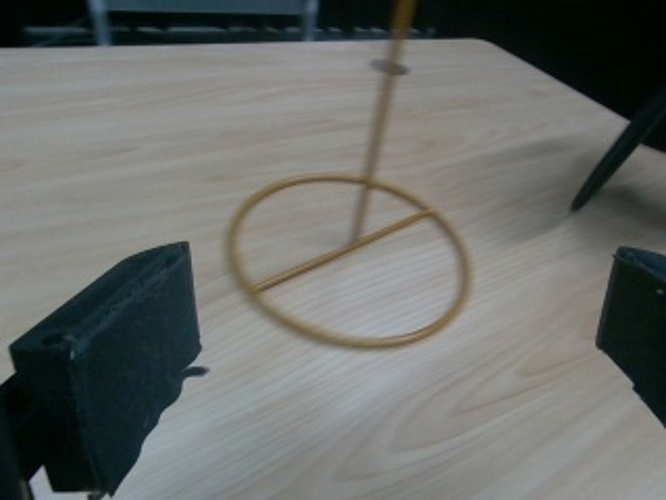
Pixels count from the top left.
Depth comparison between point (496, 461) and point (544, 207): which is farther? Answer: point (544, 207)
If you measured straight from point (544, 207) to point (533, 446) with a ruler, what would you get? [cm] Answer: 22.5 cm
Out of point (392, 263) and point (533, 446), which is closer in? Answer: point (533, 446)
